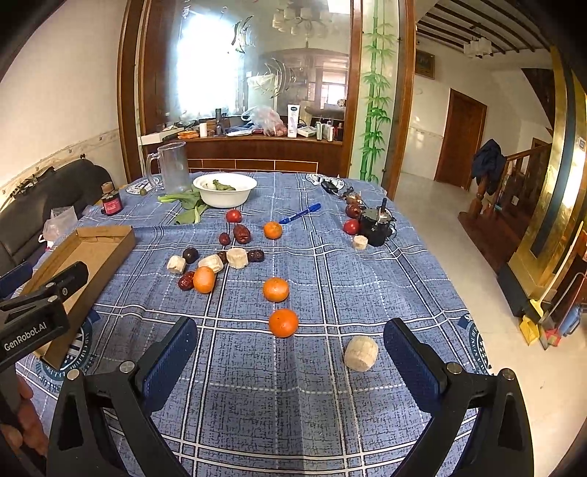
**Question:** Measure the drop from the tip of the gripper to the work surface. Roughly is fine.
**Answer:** ~12 cm.

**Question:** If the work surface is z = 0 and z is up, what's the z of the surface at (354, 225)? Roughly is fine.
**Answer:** ~2 cm.

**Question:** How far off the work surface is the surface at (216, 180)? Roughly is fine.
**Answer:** ~4 cm.

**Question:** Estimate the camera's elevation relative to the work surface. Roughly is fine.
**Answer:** ~22 cm.

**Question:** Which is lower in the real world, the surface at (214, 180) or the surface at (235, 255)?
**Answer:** The surface at (235, 255).

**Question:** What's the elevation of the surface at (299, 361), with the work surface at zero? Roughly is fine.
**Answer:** ~0 cm.

